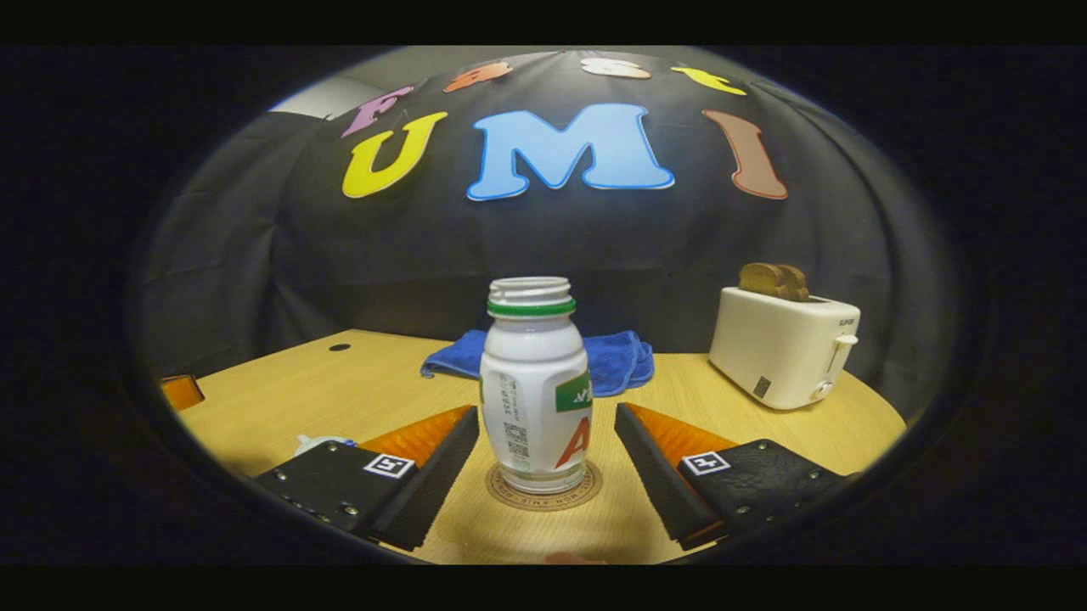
[request] I need to know which of the bottle and the blue towel is farther from the camera. Answer in a sentence.
[reply] Of the pair the bottle and the blue towel, the one farther out is the blue towel.
[request] Estimate the camera's range to the coaster. Answer in a sentence.
[reply] The coaster appears at a camera distance of 0.162 m.
[request] Is the breadth of the bottle smaller than 0.1 m?
[reply] Yes
